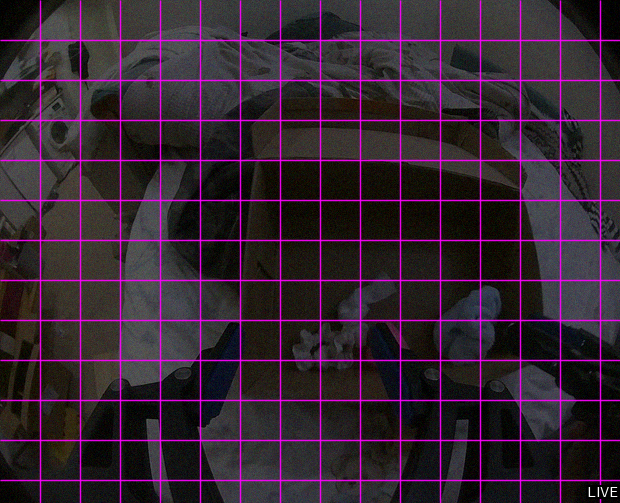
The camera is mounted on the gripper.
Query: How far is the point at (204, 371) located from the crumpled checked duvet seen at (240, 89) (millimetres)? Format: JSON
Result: {"answer_mm": 474}
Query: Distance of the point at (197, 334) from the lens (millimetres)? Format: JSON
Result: {"answer_mm": 236}
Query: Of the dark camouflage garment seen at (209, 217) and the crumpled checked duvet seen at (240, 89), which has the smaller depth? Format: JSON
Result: {"answer": "dark camouflage garment"}
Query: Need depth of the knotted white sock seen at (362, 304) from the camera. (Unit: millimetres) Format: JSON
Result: {"answer_mm": 229}
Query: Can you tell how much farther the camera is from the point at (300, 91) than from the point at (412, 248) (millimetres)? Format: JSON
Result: {"answer_mm": 49}
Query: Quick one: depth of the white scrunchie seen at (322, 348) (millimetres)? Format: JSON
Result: {"answer_mm": 218}
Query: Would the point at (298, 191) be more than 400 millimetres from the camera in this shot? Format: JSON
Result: {"answer": false}
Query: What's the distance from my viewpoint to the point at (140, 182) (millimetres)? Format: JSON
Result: {"answer_mm": 435}
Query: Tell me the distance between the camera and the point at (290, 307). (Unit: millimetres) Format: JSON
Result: {"answer_mm": 254}
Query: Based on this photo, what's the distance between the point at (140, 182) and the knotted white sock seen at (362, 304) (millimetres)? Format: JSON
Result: {"answer_mm": 540}
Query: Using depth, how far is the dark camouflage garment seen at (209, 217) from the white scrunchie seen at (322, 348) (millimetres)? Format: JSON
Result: {"answer_mm": 195}
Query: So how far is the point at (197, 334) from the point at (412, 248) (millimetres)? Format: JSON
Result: {"answer_mm": 268}
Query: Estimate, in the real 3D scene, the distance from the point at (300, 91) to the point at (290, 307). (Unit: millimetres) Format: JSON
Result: {"answer_mm": 335}
